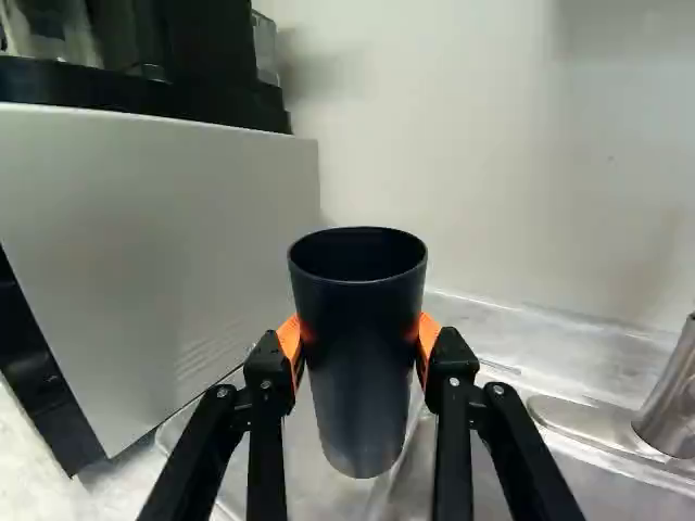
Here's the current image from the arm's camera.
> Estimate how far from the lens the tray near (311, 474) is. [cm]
25.8 cm
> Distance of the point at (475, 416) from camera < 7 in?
yes
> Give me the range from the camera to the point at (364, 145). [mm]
442 mm
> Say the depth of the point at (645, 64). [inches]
10.4 in
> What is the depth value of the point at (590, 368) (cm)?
35.5 cm
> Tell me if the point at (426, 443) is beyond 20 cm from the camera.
yes
